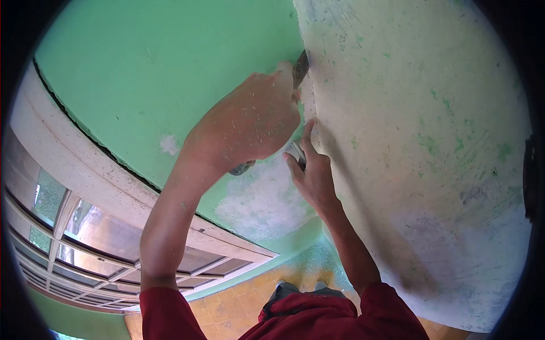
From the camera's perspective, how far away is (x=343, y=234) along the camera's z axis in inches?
11.98

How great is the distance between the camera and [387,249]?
11.46 inches

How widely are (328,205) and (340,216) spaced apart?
0.04 meters

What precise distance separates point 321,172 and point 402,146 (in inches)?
6.25

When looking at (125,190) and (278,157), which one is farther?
(278,157)

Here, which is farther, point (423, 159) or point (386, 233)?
point (386, 233)

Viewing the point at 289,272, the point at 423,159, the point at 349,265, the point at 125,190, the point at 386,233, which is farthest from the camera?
the point at 289,272

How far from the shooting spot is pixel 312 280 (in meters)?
1.26

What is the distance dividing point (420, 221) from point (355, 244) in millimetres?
175

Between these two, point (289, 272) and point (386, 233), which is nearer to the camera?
point (386, 233)

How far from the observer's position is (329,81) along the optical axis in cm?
20.6

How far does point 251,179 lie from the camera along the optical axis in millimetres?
370

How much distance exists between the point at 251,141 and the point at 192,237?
43.1cm

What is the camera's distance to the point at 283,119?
0.13 m

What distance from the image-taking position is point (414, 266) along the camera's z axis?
0.668 feet

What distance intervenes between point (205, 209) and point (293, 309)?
0.39 meters

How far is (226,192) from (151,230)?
0.700 ft

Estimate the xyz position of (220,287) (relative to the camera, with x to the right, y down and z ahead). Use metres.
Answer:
(-0.459, 0.998, 1.329)

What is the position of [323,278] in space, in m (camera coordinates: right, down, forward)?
(0.442, 0.842, 1.247)

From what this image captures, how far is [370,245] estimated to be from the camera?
379 mm

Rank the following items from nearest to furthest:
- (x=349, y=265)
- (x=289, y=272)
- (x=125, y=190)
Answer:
(x=125, y=190)
(x=349, y=265)
(x=289, y=272)

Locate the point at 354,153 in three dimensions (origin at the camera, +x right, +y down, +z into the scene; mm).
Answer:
(139, -41, 263)

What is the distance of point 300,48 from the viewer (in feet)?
0.61
